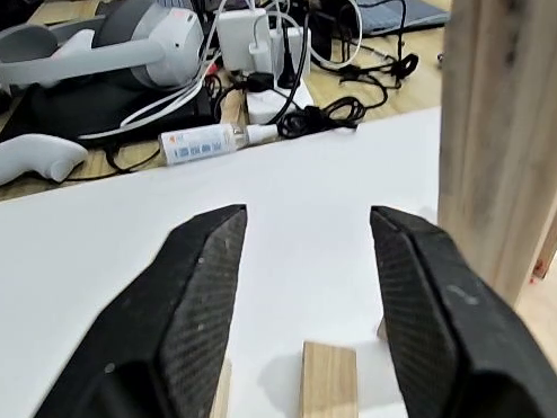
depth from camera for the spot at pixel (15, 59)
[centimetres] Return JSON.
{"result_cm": 50.0}
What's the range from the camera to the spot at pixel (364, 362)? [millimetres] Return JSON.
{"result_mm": 230}
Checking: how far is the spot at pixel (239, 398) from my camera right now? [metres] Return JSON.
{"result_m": 0.222}
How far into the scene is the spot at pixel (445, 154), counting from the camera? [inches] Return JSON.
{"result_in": 4.5}
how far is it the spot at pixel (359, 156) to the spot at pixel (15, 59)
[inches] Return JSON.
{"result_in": 19.3}
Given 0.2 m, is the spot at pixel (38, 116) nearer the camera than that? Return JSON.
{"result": false}
